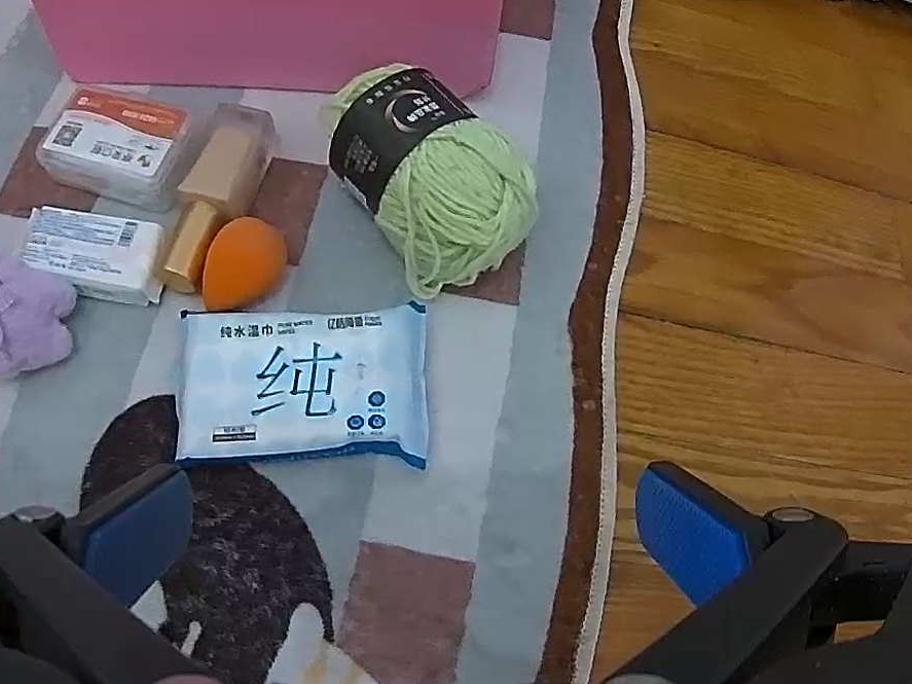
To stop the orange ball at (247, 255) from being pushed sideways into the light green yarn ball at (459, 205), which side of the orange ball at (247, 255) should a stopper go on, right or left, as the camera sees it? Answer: right
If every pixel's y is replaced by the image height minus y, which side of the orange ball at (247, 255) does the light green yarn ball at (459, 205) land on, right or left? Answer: right
